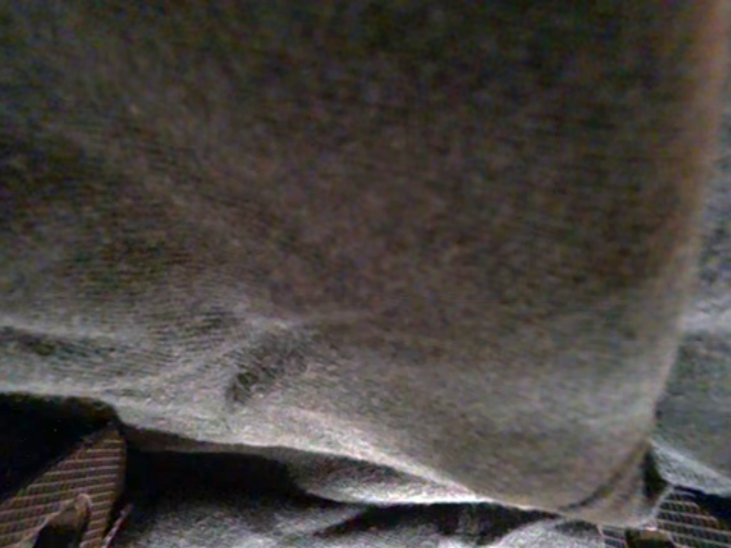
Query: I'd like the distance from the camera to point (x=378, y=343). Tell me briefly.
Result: It's about 0.067 metres away.
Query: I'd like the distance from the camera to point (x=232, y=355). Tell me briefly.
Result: It's about 0.075 metres away.
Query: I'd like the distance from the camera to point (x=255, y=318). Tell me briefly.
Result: It's about 0.071 metres away.
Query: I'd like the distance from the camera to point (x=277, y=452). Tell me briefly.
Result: It's about 0.096 metres away.
